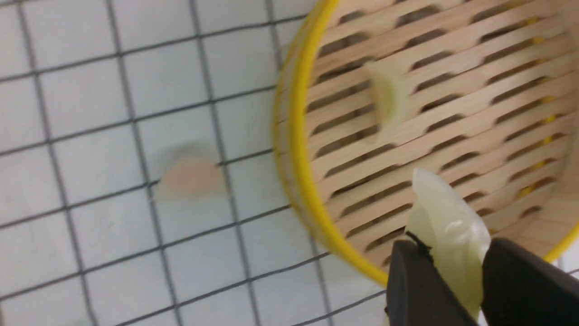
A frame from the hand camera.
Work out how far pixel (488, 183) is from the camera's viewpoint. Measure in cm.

I'd estimate 28.1cm.

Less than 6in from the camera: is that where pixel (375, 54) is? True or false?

False

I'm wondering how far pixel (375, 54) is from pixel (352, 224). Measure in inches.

Roughly 4.3in.

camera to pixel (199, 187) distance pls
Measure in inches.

I'd estimate 10.5in.

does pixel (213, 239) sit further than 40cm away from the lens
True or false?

False

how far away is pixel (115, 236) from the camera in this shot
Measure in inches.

Somewhere near 10.1in.

